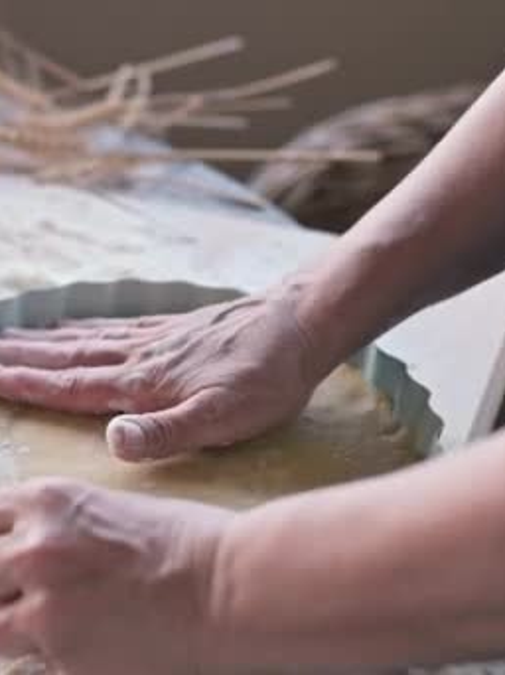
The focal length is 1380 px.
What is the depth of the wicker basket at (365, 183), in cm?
171.5
